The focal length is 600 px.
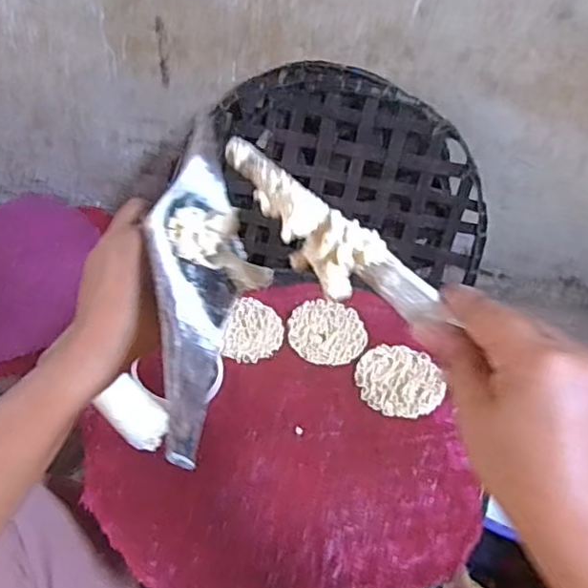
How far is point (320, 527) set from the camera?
1.667 ft

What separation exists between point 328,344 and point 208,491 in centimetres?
19.4

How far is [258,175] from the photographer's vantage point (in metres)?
0.33

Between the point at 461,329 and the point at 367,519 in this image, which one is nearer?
the point at 461,329

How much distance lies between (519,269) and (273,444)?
1.834 ft

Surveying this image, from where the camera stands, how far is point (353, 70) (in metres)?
0.77

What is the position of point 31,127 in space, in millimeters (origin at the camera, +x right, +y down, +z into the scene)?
(-437, -276, 916)

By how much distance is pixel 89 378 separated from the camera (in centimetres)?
33.5

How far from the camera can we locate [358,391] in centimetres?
60.1

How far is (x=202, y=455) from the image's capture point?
1.754 ft

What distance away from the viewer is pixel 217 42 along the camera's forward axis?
76.4 centimetres

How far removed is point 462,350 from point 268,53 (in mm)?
584

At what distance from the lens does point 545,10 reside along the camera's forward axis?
0.69 m

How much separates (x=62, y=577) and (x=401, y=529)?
280 millimetres

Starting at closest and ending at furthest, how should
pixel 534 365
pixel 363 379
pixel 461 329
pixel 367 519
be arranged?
1. pixel 534 365
2. pixel 461 329
3. pixel 367 519
4. pixel 363 379

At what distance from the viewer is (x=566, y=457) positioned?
0.27 metres

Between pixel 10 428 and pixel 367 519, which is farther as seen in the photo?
pixel 367 519

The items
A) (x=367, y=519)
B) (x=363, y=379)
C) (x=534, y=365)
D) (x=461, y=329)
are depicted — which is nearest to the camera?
(x=534, y=365)

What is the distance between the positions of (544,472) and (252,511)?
0.30 metres

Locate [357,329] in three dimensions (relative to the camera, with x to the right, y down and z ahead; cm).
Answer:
(5.6, 3.5, 64.3)

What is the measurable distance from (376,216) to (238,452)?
394 millimetres

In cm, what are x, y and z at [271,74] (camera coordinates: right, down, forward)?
(-3.5, -28.3, 77.1)
